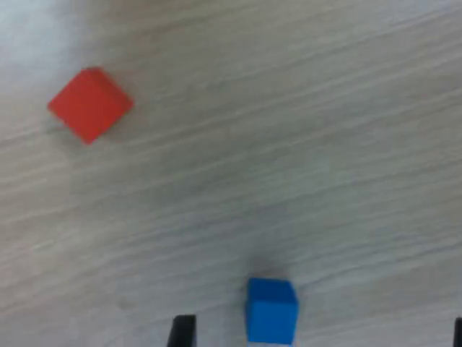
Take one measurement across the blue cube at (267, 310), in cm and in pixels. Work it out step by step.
True span ≈ 2.9 cm
Endpoints: (246, 309), (297, 313)
Apparent span = √((297 − 246)² + (313 − 309)²) = 51 px
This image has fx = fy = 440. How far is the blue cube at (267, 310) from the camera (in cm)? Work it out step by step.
Depth = focal length × true span ÷ apparent span = 440 × 2.9 ÷ 51 = 25.0 cm
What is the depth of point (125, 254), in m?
0.253
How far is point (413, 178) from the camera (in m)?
0.247
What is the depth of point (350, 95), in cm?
23.3
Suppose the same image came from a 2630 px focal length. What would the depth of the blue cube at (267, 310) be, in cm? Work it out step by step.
Depth = focal length × true span ÷ apparent span = 2630 × 2.9 ÷ 51 = 149.5 cm
